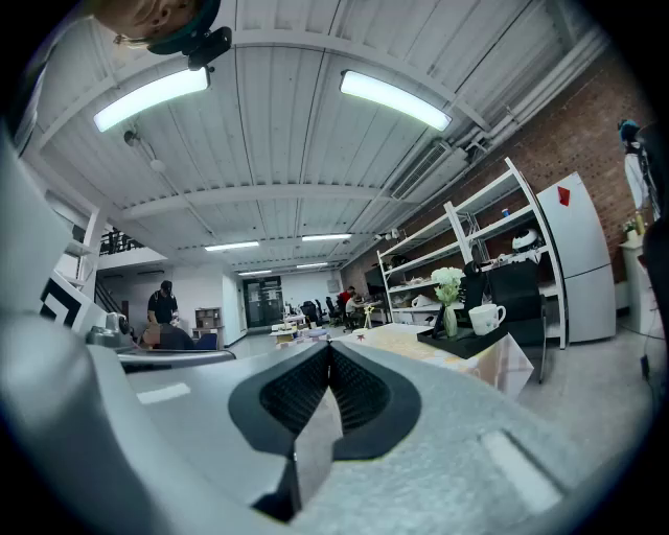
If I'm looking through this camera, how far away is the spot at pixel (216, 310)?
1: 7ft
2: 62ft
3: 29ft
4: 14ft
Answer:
4
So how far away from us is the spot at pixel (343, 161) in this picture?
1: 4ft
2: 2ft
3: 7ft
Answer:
3
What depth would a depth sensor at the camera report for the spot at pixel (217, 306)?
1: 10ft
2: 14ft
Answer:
2
